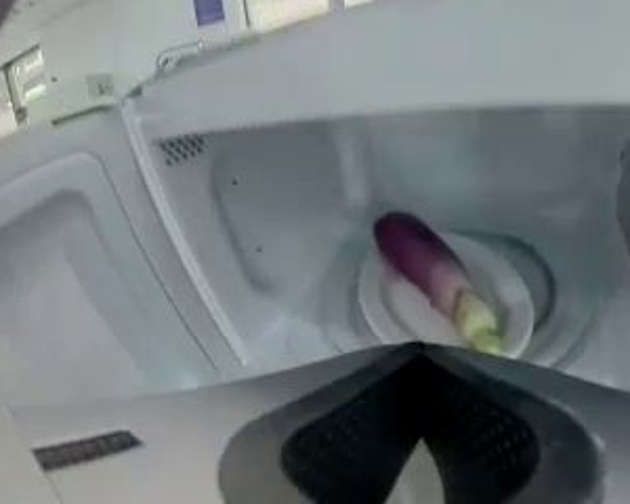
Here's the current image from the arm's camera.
Work out which of pixel <324, 418> and pixel <591, 351> is closer to the camera. Answer in JSON.
=> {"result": "pixel <324, 418>"}
Is pixel <330, 473> in excess of 11 cm from the lens? Answer in JSON.
=> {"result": false}
How far is pixel <509, 383> from where the picture was taken (cm)? Answer in JSON.
=> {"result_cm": 7.1}
Next, the distance between pixel <324, 418> and pixel <509, 383>. (Unit: cm) Answer in JSON.
=> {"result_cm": 4.7}
what depth is pixel <345, 318> at
(Unit: cm) Answer in JSON.
=> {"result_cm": 29.4}
How far do you reckon pixel <549, 120> is from pixel <278, 381> (cm)? Answer in JSON.
=> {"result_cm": 34.4}
Please compute the straight-line distance between pixel <591, 351> and pixel <345, 318>. (Unit: cm) Answer in JSON.
=> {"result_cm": 20.6}
